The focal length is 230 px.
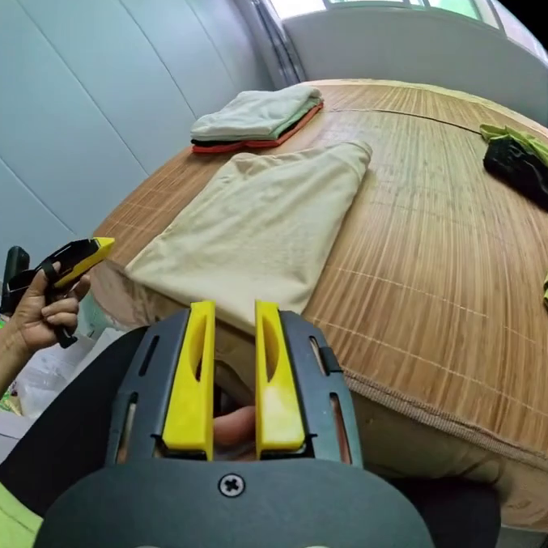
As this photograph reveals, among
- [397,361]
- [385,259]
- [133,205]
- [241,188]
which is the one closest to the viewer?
[397,361]

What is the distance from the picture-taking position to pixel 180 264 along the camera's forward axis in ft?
1.247

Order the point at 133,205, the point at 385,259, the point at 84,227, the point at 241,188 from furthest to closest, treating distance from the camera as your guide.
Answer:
the point at 84,227
the point at 133,205
the point at 241,188
the point at 385,259

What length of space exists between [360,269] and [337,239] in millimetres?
72

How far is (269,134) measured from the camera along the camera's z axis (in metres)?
0.681

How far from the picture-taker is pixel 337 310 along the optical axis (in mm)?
281

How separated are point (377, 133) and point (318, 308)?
635mm

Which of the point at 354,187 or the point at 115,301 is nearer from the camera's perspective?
the point at 354,187

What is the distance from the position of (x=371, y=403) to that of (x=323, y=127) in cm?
84.1

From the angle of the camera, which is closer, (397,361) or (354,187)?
(397,361)

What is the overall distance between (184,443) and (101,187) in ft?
5.686

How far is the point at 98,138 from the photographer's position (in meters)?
1.096

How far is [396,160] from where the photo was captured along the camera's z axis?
19.20 inches

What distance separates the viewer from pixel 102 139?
3.679 feet

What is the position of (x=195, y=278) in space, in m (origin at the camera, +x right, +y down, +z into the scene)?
(-0.126, 0.005, 0.349)

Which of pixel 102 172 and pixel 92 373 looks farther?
pixel 102 172

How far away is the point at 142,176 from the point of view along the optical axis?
1.420 m

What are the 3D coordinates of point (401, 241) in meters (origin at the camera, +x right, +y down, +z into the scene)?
(0.198, -0.056, 0.329)

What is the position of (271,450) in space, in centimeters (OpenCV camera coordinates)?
(0.1, 5.2, 5.4)

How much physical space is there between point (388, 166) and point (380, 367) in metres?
0.461

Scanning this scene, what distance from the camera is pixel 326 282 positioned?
0.313 meters

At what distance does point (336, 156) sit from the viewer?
448 millimetres

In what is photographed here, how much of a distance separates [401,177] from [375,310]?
34.2 centimetres
